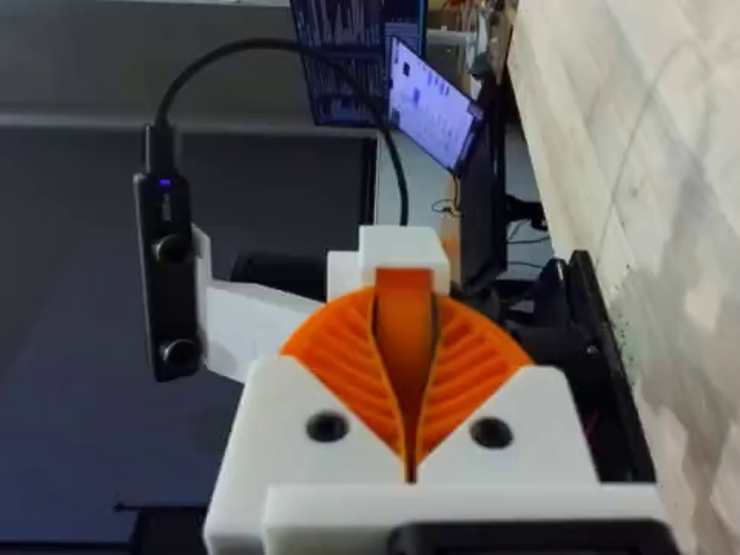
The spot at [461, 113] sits seventy-seven centimetres from the camera.
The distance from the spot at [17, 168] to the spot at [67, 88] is thirty-four centimetres.
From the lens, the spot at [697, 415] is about twenty-eight centimetres away.
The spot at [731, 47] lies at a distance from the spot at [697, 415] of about eighteen centimetres.
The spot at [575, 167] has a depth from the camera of forty-five centimetres.
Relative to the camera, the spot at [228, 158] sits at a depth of two hundred seven centimetres.
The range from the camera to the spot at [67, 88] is two hundred four centimetres.
